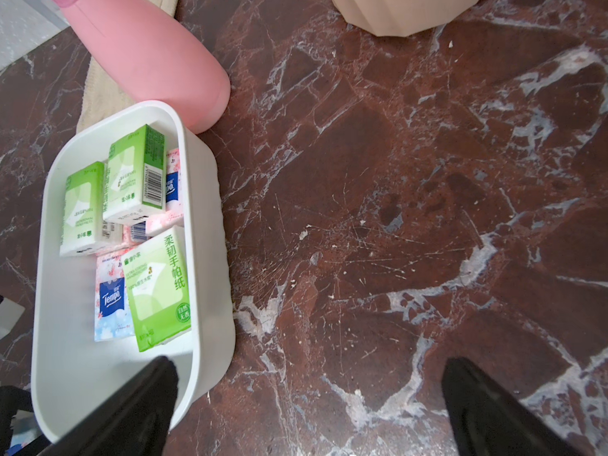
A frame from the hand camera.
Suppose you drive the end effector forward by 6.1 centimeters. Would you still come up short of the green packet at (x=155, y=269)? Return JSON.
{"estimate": true}

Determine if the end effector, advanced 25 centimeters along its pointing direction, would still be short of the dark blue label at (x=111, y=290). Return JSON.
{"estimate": false}

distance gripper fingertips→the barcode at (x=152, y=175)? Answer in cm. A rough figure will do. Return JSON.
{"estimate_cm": 22}

